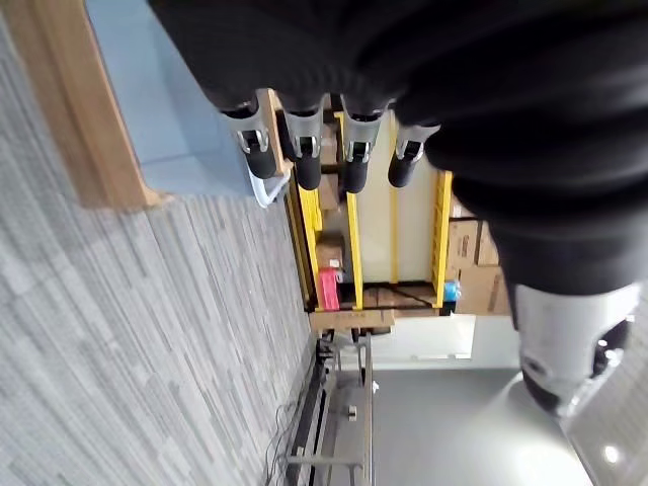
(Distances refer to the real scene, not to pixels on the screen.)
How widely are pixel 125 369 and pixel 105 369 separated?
62mm

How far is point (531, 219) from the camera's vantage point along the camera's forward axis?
78 mm

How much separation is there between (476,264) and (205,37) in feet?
8.48

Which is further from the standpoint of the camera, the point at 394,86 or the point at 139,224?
the point at 139,224

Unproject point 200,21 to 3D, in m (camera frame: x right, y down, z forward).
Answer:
(-0.032, -0.059, 0.077)

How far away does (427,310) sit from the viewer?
2659mm

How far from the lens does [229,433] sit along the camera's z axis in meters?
1.41

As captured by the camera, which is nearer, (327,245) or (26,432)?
(26,432)

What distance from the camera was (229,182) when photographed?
2.323ft

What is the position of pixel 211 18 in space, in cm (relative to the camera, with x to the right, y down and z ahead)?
(-2.9, -5.9, 7.6)

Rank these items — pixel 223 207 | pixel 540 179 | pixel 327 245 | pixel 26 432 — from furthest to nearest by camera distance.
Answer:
1. pixel 327 245
2. pixel 223 207
3. pixel 26 432
4. pixel 540 179

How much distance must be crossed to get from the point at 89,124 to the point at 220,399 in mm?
1098

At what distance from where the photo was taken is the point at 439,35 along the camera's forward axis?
62 mm

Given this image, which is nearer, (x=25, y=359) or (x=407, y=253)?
(x=25, y=359)

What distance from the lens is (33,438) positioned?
609 millimetres

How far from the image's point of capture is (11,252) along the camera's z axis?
586mm

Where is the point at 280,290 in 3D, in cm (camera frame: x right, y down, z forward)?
(-35.8, 19.2, 219.2)

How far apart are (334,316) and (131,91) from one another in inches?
94.76

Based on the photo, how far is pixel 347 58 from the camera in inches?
2.93

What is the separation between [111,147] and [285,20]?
810 mm

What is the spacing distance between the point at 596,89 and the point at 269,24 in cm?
6.9

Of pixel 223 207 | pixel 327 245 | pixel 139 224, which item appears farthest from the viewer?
pixel 327 245

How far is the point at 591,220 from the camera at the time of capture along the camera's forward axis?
0.07 m
